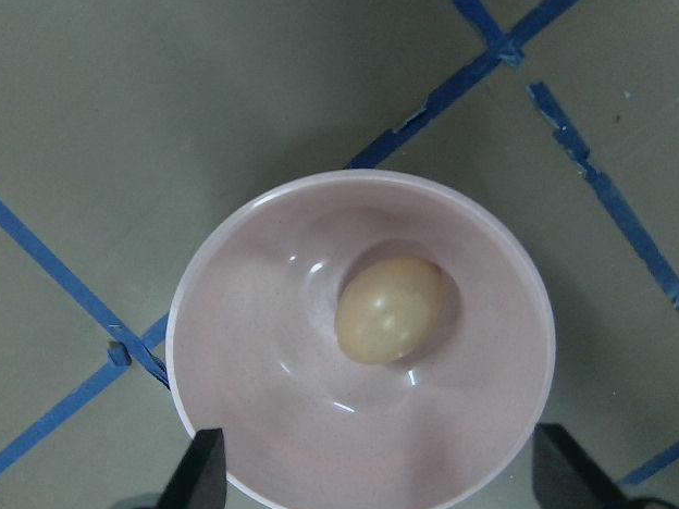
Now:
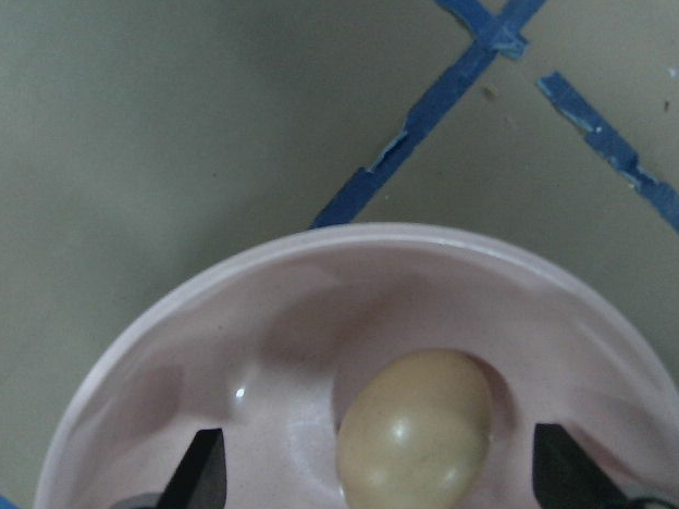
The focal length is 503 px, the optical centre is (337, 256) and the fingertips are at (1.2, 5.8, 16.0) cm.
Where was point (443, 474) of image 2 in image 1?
[401, 333]
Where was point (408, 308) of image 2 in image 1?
[405, 230]
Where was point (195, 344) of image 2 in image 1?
[264, 227]
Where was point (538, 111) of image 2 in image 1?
[523, 108]
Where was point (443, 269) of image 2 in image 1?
[430, 208]
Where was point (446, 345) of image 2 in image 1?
[426, 258]
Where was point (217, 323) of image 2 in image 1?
[278, 219]
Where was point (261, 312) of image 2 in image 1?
[308, 216]
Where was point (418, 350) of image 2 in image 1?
[404, 256]
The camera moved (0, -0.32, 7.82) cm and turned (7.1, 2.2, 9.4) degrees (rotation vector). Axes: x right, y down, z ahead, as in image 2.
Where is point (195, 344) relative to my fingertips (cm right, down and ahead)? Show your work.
Match in image 1: (264, 227)
Lens distortion: small
Without the rotation = (264, 227) rotated by (-7.1, -2.2, -9.4) degrees = (245, 303)
Disparity in x = 245 − 195 = 50 px
Pixels from centre = 245 − 337 = -92 px
Depth = (focal length × move right − pixels from centre × move ahead) / disparity = (503 × 0 − (-92) × 7.82) / 50 = (0 − (-719.44)) / 50 = 719.44 / 50 = 14.4 cm
Right of the camera = (x − centre x) × depth / focal length = (195 − 337) × 14.4 / 503 = -4.1 cm
Down from the camera = (y − centre y) × depth / focal length = (344 − 256) × 14.4 / 503 = 2.5 cm
From the fingertips = (right, down, depth) − fingertips = (-4.1, 2.5, 14.4) − (1.2, 5.8, 16.0) = (-5.3, -3.3, -1.6) cm
Would closing now pinch that exact spot? no
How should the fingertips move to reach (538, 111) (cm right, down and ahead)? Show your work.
Match in image 1: (523, 108)
Lens distortion: small
Without the rotation = (523, 108) rotated by (-7.1, -2.2, -9.4) degrees = (476, 149)
Disparity in x = 476 − 538 = -62 px
Pixels from centre = 476 − 337 = 139 px
Depth = (focal length × move right − pixels from centre × move ahead) / disparity = (503 × 0 − 139 × 7.82) / (-62) = (0 − 1086.98) / (-62) = -1086.98 / (-62) = 17.5 cm
Right of the camera = (x − centre x) × depth / focal length = (538 − 337) × 17.5 / 503 = 7.0 cm
Down from the camera = (y − centre y) × depth / focal length = (111 − 256) × 17.5 / 503 = -5.0 cm
From the fingertips = (right, down, depth) − fingertips = (7.0, -5.0, 17.5) − (1.2, 5.8, 16.0) = (5.8, -10.8, 1.5) cm
Would closing now pinch that exact spot? no
